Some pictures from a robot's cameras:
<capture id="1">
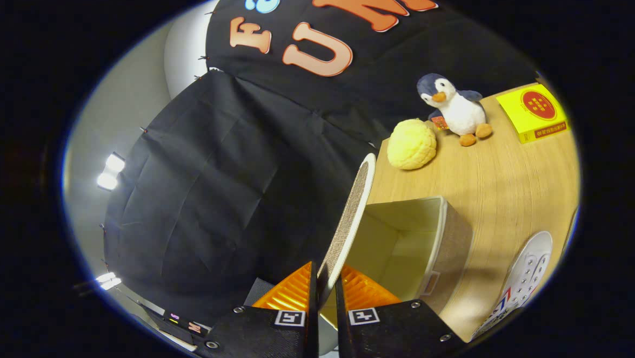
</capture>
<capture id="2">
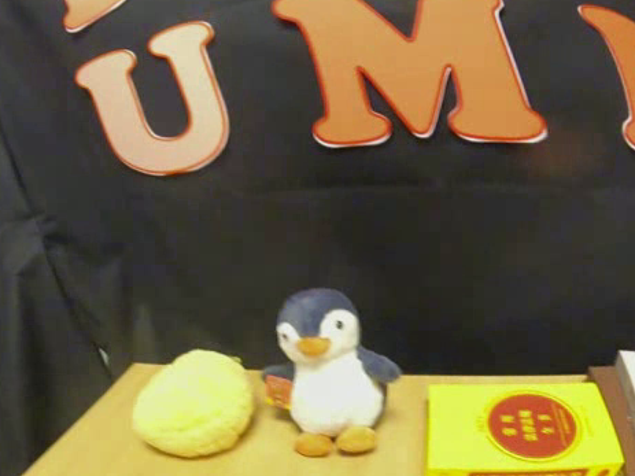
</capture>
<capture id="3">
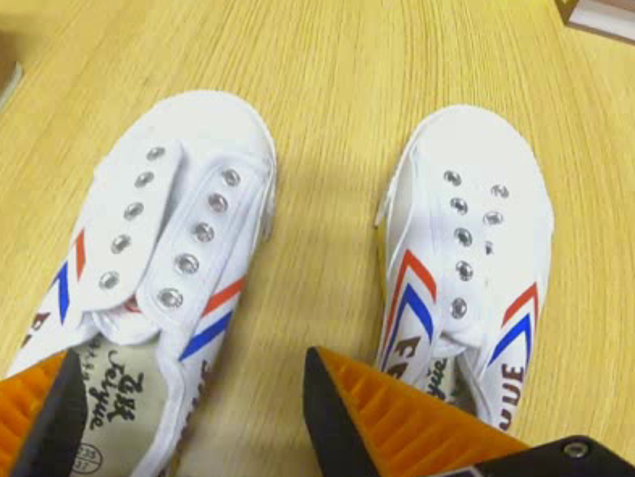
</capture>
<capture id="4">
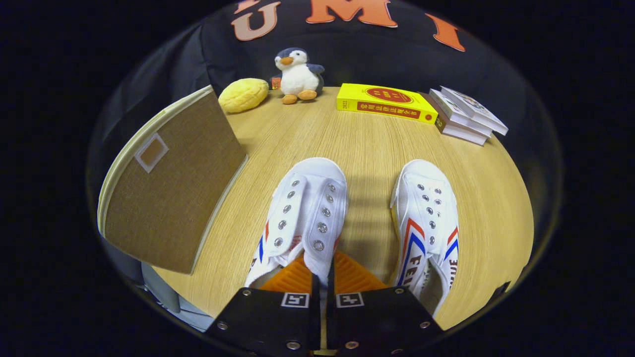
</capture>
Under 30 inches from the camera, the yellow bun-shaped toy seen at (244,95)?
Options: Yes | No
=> Yes
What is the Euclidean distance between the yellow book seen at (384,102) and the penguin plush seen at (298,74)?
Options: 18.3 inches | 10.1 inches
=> 10.1 inches
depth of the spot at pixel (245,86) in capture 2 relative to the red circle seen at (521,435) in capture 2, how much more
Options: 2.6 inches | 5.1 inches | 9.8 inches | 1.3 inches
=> 9.8 inches
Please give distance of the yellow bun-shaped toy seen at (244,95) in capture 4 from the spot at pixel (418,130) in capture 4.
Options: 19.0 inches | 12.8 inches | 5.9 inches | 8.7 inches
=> 19.0 inches
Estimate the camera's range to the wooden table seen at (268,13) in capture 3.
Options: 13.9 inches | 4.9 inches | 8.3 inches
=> 13.9 inches
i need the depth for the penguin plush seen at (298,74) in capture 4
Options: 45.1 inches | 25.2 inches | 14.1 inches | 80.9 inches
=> 14.1 inches
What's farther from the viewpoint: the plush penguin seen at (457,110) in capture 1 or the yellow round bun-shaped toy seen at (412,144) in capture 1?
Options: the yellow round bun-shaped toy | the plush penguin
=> the yellow round bun-shaped toy
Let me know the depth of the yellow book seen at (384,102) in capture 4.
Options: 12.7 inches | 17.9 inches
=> 12.7 inches
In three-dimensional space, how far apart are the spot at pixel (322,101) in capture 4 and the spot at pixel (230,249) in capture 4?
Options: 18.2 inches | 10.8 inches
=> 18.2 inches
